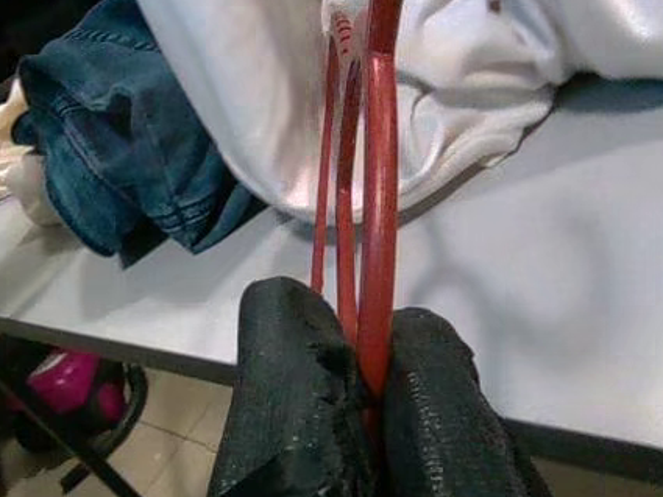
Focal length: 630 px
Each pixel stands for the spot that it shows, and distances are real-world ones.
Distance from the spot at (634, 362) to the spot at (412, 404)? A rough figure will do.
13 cm.
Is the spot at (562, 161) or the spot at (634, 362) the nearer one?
The spot at (634, 362).
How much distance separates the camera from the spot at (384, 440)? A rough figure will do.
7 cm.
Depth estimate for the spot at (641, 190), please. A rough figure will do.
22 cm.
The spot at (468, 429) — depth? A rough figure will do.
7 cm.
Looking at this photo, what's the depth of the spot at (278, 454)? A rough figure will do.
6 cm.
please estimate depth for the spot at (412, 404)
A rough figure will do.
7 cm.
